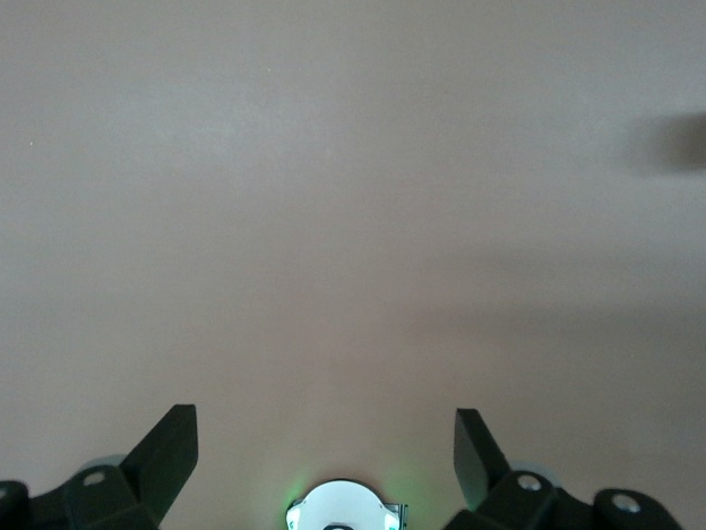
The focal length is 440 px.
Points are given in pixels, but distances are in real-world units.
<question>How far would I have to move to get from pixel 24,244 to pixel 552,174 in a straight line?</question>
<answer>Between pixel 24,244 and pixel 552,174, the distance is 79.8 cm.</answer>
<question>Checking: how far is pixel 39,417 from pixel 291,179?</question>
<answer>distance from pixel 39,417 to pixel 291,179 is roughly 58.9 cm</answer>
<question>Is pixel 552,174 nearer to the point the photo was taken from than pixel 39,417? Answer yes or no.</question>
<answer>Yes.</answer>
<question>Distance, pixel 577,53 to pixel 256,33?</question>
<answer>The segment joining pixel 577,53 and pixel 256,33 has a length of 43.6 cm.</answer>
